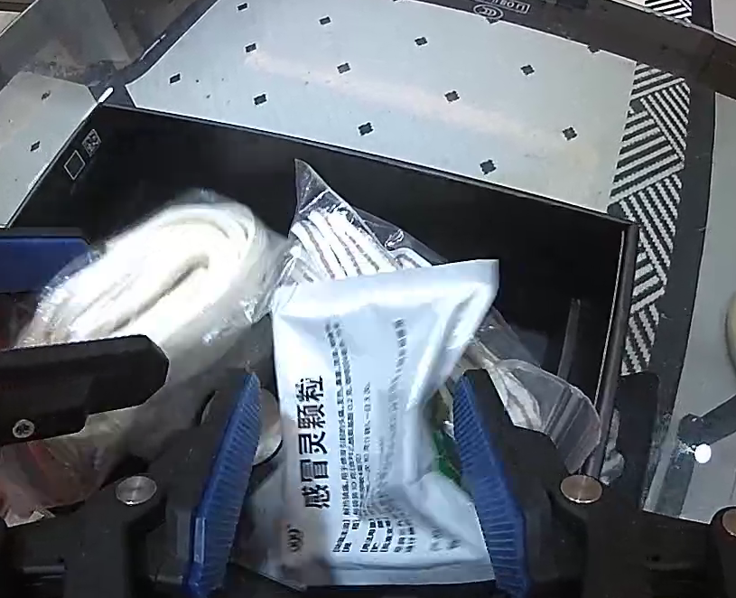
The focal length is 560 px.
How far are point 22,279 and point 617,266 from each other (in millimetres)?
164

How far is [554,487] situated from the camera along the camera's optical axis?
0.262 ft

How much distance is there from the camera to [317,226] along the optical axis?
0.522 feet

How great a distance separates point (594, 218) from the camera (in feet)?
0.44

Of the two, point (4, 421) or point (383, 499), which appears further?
point (383, 499)

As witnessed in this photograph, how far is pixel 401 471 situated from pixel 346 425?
1.6 cm

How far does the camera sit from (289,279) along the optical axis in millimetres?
161

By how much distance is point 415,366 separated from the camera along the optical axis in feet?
0.40

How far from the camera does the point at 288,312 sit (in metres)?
0.13

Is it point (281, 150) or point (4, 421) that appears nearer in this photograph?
point (4, 421)

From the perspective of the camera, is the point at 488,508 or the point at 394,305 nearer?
the point at 488,508

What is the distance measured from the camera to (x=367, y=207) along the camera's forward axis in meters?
0.16

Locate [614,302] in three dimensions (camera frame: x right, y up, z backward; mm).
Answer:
(59, -2, -123)

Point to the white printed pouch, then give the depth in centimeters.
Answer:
(377,419), 12.1 centimeters

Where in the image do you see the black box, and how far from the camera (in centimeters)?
[611, 311], 12.2 centimeters

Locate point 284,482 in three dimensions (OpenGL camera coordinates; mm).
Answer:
(-18, -42, -120)

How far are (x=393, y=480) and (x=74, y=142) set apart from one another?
144 millimetres

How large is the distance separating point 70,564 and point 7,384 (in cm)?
5.1

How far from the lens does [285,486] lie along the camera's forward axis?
0.12 m
